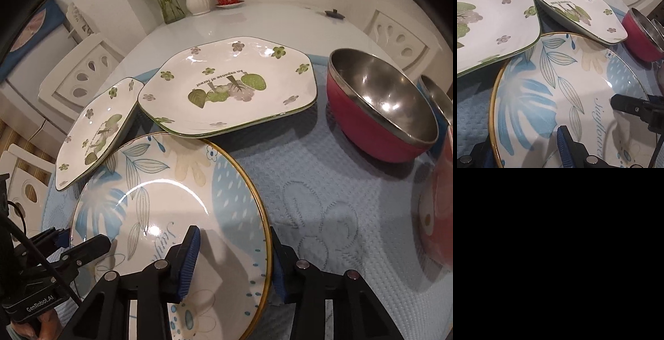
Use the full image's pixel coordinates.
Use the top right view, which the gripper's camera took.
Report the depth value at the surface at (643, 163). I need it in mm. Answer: It's roughly 153 millimeters from the lens.
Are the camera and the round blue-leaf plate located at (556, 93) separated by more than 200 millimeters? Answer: no
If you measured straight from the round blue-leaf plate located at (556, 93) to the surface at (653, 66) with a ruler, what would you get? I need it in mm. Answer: Around 291 millimeters.
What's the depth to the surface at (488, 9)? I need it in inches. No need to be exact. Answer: Depth: 6 inches.
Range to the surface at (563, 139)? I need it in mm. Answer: I'd say 107 millimeters.
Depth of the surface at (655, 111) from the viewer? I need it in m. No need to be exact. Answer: About 0.13 meters.
